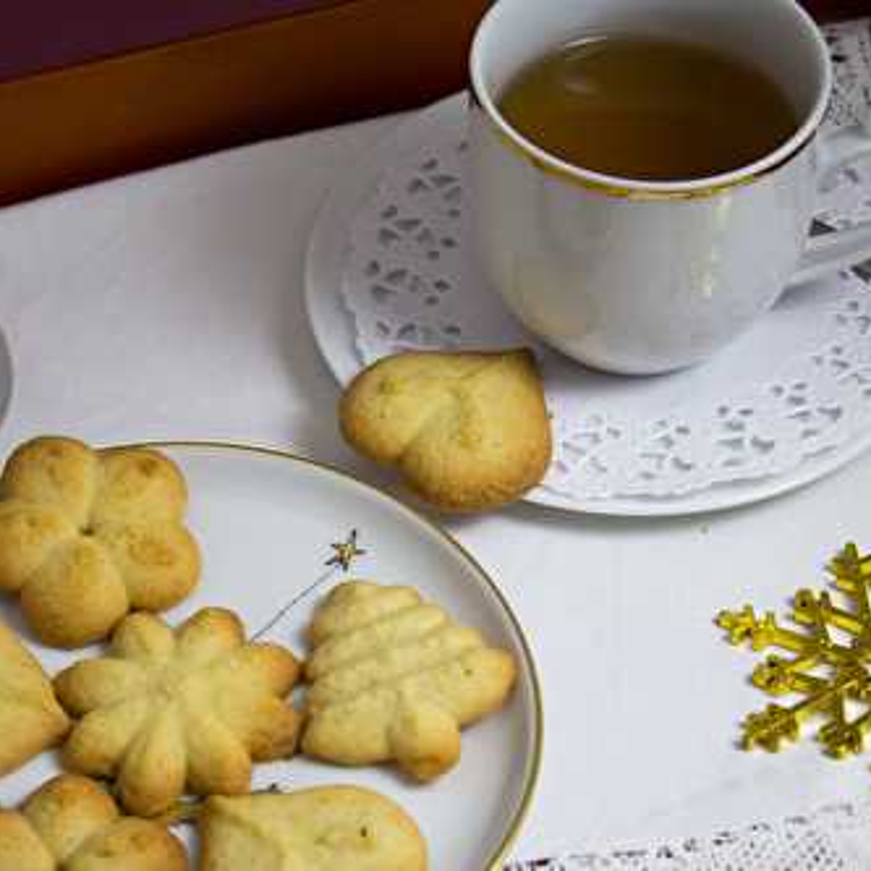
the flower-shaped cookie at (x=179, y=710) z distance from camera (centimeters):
61.7
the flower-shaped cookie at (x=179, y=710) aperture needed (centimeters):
5.0
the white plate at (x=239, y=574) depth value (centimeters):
66.3
